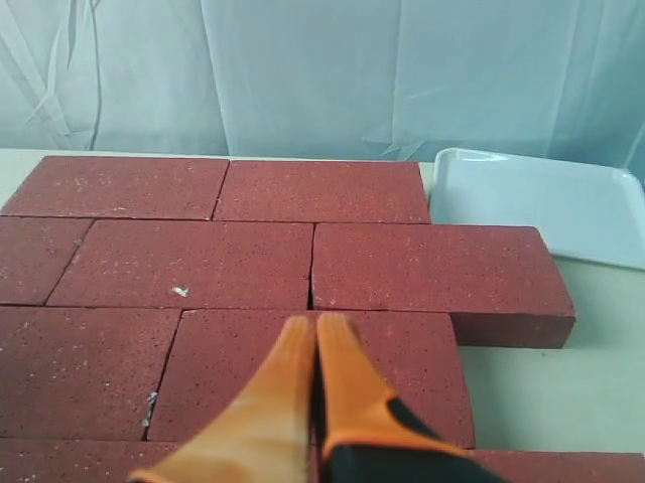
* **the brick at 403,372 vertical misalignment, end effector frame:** 18.0 centimeters down
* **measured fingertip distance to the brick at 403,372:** 29.7 centimeters
